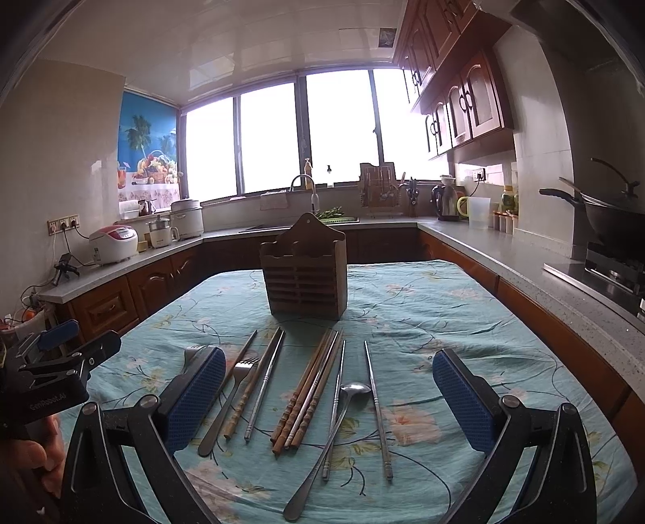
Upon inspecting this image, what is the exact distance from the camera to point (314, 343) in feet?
1.125

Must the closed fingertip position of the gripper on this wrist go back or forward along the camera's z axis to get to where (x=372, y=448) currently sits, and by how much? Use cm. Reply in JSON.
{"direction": "forward", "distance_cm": 4.0}

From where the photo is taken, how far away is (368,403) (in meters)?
0.221

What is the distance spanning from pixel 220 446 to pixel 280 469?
63 mm

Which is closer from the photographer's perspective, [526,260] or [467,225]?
[526,260]

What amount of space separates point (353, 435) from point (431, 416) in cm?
7.6

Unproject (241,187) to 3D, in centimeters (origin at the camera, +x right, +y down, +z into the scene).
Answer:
(-73.1, -75.4, 193.3)

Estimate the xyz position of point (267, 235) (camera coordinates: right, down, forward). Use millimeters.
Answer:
(-346, -234, 1395)

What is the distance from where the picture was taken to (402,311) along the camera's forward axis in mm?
406

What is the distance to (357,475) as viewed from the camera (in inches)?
5.65

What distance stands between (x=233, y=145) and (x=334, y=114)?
2.995 feet

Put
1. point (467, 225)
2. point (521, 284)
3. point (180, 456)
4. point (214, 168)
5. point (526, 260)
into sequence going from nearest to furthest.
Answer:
point (180, 456) < point (521, 284) < point (526, 260) < point (467, 225) < point (214, 168)

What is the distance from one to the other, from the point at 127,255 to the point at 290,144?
1485 millimetres

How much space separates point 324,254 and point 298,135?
177.5cm

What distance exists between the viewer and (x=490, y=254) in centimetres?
53.5

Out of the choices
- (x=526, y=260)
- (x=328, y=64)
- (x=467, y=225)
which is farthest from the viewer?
(x=328, y=64)

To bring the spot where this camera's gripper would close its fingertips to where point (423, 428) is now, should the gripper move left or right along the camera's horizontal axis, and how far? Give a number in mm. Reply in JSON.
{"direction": "right", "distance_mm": 84}

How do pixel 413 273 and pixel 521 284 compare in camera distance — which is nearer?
pixel 521 284

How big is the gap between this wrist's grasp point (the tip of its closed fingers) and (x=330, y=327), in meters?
0.255

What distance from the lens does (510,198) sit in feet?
3.070

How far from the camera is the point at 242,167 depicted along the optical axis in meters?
1.900

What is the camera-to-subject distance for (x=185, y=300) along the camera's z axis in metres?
0.526

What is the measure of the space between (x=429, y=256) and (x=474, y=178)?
890 millimetres

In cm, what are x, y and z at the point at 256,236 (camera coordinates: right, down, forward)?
(-41.3, -22.8, 140.5)

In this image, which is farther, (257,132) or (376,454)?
(257,132)

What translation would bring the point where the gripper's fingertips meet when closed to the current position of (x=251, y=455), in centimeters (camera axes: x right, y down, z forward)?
(-6.7, 11.8, 3.6)

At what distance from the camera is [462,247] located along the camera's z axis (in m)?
0.669
